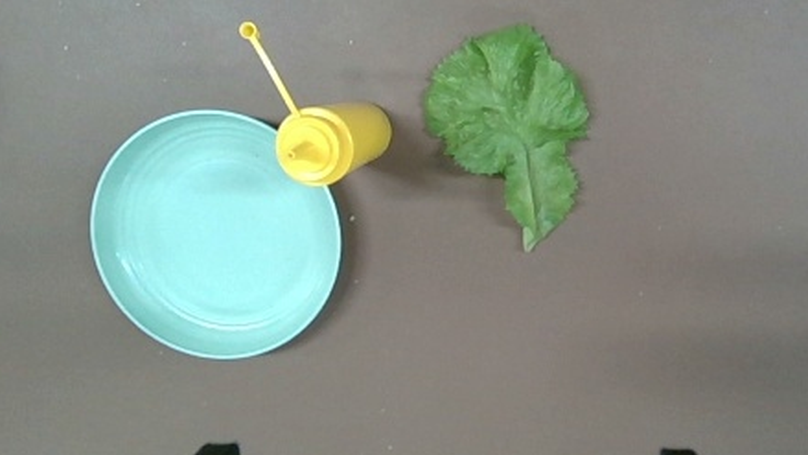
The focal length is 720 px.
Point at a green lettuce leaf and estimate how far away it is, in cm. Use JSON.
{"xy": [505, 105], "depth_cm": 54.5}
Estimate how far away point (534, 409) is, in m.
0.60
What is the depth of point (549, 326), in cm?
58.4
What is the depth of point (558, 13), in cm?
54.6
